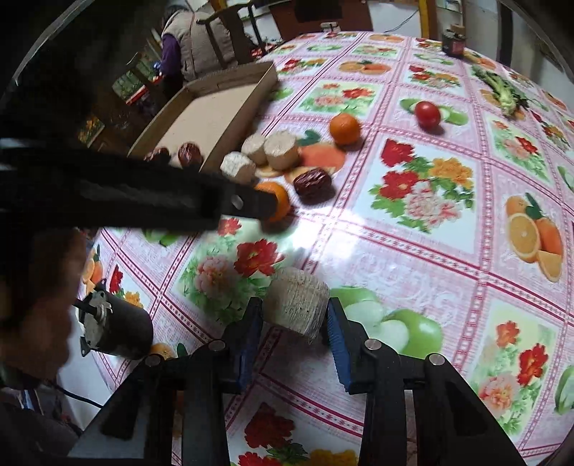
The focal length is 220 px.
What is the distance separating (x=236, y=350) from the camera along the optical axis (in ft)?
0.256

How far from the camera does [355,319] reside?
0.131 meters

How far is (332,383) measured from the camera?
0.385 ft

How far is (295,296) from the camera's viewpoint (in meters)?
0.105

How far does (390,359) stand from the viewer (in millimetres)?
68

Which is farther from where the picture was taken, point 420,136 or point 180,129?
point 180,129

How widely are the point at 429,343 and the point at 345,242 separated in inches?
3.61

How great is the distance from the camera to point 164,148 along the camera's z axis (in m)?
0.257

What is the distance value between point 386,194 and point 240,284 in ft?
0.436

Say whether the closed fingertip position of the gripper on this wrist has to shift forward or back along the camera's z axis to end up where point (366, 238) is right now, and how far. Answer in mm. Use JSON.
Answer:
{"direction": "forward", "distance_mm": 21}

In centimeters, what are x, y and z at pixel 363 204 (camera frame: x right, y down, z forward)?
(5.4, -3.2, 16.1)

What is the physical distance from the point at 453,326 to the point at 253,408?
0.145m

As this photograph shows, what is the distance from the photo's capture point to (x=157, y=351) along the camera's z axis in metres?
0.162

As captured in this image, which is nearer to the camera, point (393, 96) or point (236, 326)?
point (236, 326)

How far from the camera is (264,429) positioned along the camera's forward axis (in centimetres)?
11.3

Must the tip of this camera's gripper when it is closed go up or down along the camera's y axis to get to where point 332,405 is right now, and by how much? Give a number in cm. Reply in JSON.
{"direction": "down", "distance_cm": 6.4}

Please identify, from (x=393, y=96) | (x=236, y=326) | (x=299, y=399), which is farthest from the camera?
(x=393, y=96)

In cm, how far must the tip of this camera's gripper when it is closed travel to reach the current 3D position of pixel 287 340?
2.7

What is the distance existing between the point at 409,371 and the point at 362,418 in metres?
0.069

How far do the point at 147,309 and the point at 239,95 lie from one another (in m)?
0.347

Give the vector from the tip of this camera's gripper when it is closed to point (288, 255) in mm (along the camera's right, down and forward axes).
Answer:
(-4, -30, 34)

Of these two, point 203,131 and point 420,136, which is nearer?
point 420,136

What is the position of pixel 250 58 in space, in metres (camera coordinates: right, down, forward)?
(-0.269, -1.185, 1.000)

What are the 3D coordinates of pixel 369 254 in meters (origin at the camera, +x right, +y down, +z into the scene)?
(0.053, 0.005, 0.145)

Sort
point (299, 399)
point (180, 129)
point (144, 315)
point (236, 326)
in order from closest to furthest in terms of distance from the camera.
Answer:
1. point (236, 326)
2. point (299, 399)
3. point (144, 315)
4. point (180, 129)

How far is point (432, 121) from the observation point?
16.0 cm

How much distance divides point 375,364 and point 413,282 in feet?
0.260
